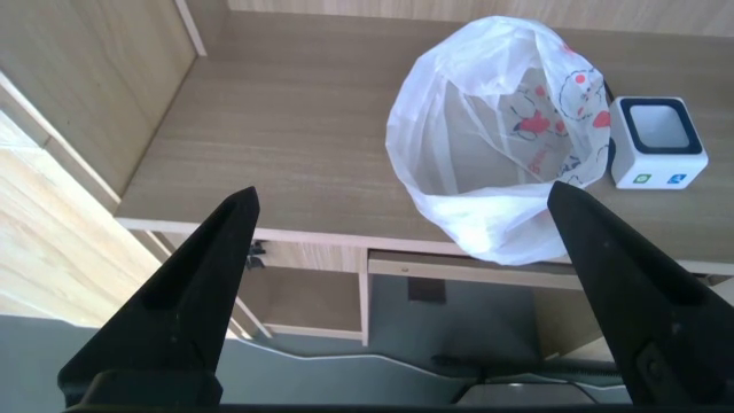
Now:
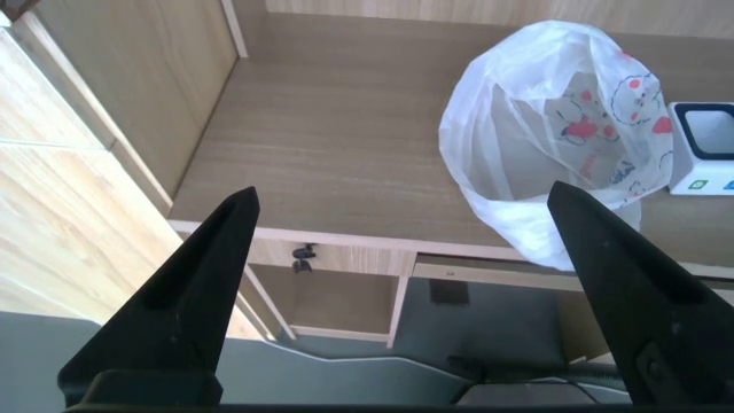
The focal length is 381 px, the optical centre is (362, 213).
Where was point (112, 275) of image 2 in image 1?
[75, 274]
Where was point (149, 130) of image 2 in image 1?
[90, 127]
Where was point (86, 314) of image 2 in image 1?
[58, 314]
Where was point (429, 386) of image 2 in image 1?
[404, 383]
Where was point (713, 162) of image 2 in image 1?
[655, 156]
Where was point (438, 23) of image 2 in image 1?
[400, 21]
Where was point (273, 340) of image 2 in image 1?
[249, 338]
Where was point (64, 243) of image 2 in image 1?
[20, 242]
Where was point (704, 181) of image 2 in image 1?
[648, 175]
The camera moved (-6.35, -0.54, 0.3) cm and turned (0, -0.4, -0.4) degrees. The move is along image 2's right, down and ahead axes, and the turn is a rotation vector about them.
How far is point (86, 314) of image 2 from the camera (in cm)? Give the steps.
Match in image 1: (58, 314)
Lens distortion: small
With the camera's turn undone = (58, 314) rotated by (0, 0.4, 0.4) degrees = (62, 311)
Shift in x = 62 - 86 = -24 px
Pixels from centre = 62 - 362 = -300 px
Depth = (focal length * move right - pixels from centre * move ahead) / shift = (381 * (-6.35) - (-300) * 0.3) / (-24) = (-2419.35 - (-90)) / (-24) = -2329.35 / (-24) = 97.1 cm
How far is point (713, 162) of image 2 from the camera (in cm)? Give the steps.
Match in image 1: (655, 156)
Lens distortion: too large to triangulate
Depth ~ 45.0 cm
